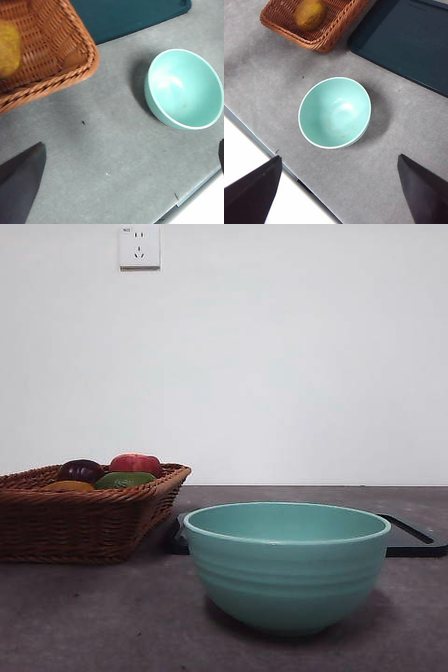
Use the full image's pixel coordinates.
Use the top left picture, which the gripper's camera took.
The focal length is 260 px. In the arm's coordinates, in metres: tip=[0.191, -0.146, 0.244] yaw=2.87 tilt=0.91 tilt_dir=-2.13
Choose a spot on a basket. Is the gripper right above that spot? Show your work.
Basket: pixel (54, 32)
Where the gripper would land: (71, 198)
Error right in the image ≈ -0.049 m
Error up in the image ≈ 0.198 m
Image right, in the arm's axes = (cos(yaw), sin(yaw)) = (cos(2.87), sin(2.87)) = (-0.963, 0.268)
Image up, in the arm's axes = (-sin(yaw), cos(yaw)) = (-0.268, -0.963)
Move = error right × image right + error up × image up = -0.049 × (-0.963, 0.268) + 0.198 × (-0.268, -0.963) = (-0.006, -0.204) m
New position = tip + move = (0.191, -0.146) + (-0.006, -0.204) = (0.185, -0.350) m
Length of the move = √((-0.006)² + (-0.204)²) = 0.204 m
Lined up (within 0.02 m)? 0.204 ≥ 0.02, so no
